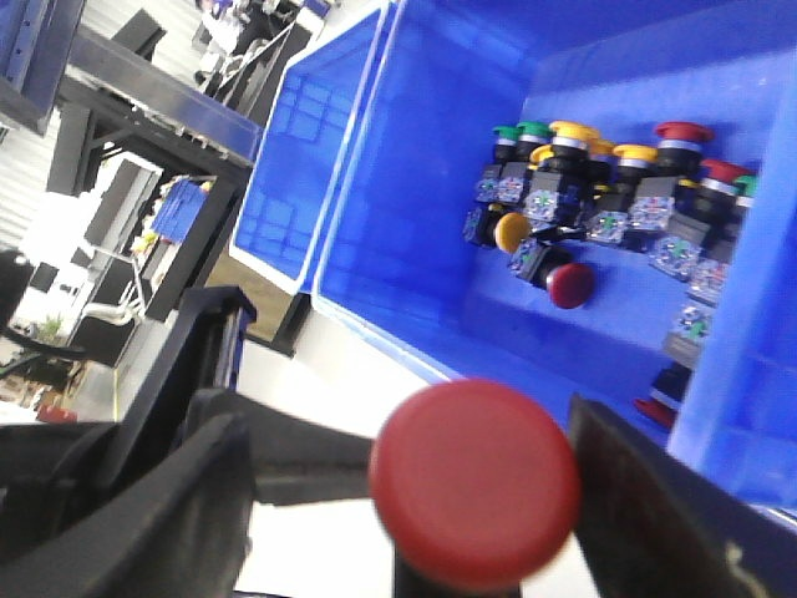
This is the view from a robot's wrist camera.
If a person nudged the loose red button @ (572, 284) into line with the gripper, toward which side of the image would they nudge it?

Left

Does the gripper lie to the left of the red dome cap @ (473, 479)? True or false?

True

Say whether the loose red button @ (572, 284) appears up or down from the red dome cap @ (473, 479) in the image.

Up

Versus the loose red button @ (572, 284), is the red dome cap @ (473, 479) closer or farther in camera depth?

Closer

